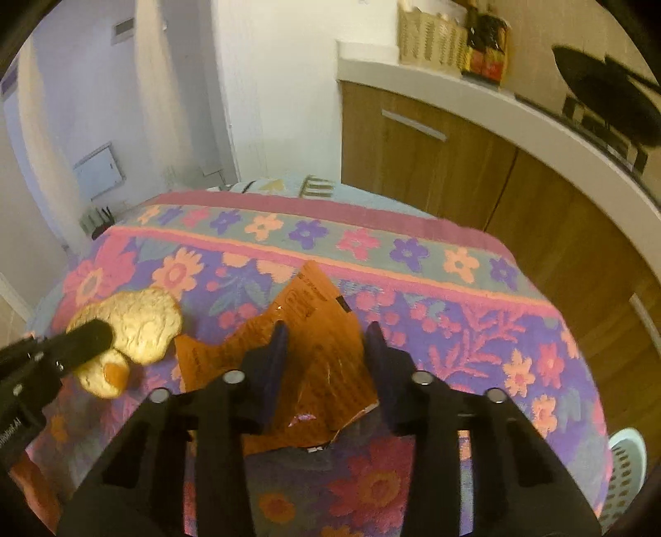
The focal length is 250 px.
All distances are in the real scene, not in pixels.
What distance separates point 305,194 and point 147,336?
17.5 cm

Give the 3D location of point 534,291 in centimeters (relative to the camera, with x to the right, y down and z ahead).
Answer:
(15.7, 1.7, 14.7)

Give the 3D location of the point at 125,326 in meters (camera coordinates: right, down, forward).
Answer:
(-0.108, 0.031, 0.100)

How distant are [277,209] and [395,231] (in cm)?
10.1

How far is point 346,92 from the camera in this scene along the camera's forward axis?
17.72 inches

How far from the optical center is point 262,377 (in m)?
0.079

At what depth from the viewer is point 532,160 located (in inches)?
8.33

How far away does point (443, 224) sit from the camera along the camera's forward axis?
7.61 inches

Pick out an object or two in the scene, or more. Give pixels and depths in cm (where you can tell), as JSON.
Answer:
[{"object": "pale basket", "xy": [624, 475]}, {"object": "buckled wrapper", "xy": [314, 310], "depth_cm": 12.6}]

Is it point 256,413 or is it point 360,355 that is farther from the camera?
point 360,355

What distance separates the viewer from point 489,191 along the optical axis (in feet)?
0.962

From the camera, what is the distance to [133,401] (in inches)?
4.12

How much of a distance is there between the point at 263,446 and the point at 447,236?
187 millimetres

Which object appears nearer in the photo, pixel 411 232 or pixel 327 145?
pixel 411 232

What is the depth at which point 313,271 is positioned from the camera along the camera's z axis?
0.466ft

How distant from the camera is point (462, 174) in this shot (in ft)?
1.059

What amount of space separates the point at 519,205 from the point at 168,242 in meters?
0.403
